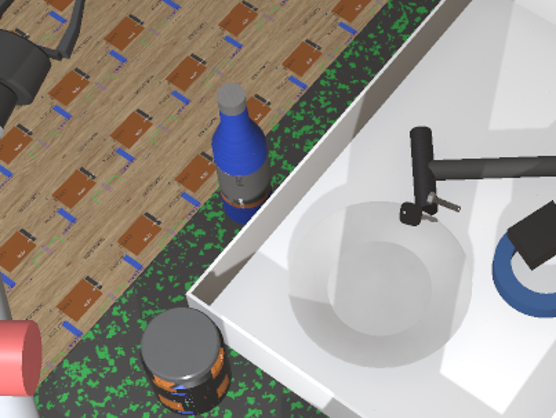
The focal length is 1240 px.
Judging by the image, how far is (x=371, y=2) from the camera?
2.781 meters

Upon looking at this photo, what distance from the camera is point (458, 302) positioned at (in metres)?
1.391

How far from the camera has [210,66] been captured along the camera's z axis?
2.720 m

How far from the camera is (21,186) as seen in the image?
260.1 centimetres

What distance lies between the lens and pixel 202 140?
2631mm

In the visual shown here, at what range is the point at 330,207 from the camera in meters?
1.478

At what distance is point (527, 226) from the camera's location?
4.542 feet

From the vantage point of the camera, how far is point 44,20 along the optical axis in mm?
2805

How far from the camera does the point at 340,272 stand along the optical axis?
1.432m
